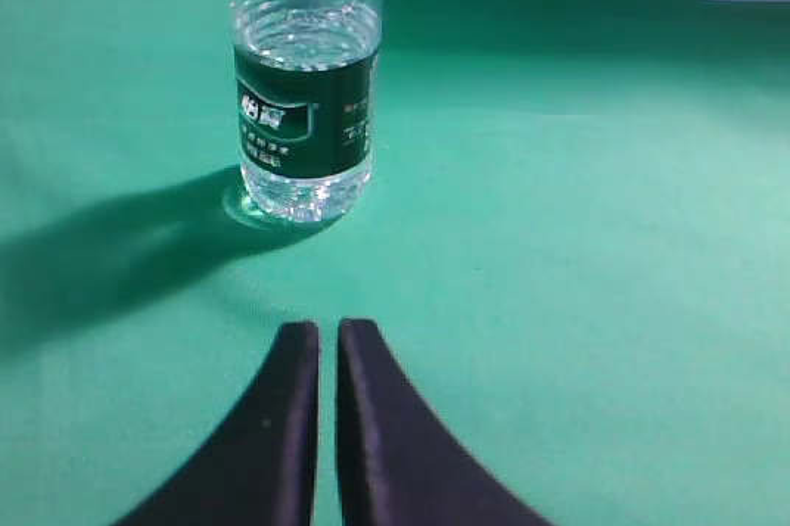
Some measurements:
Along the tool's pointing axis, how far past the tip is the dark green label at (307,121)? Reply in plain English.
Only counting the approach direction, the dark green label at (307,121) is forward of the fingertip plane by 172 millimeters.

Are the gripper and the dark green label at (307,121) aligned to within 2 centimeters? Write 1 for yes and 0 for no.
1

